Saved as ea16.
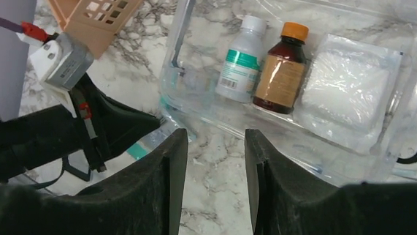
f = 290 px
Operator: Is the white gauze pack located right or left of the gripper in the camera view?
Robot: Right.
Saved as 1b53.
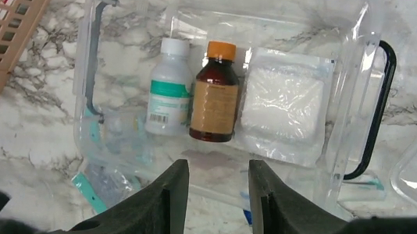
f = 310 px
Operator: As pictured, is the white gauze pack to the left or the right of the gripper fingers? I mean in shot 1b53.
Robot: Right.
